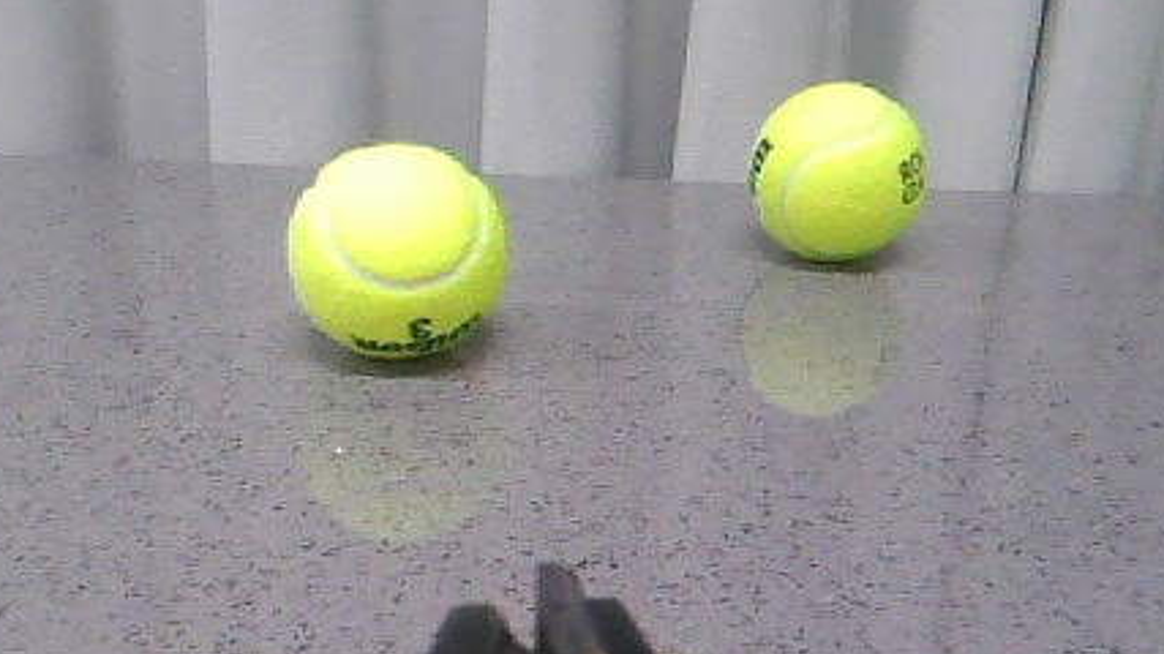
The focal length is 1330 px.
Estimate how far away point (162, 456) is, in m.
0.359
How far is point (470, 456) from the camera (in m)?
0.362
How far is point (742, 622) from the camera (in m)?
0.289
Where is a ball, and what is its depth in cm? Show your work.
Location: (396, 230)
Edge pixels: (290, 250), (505, 250)
Apparent size = 505 - 290 = 215 px
Actual size: about 6.5 cm
Distance from the camera = focal length * actual size / apparent size = 1330 * 6.5 / 215 = 40.2 cm
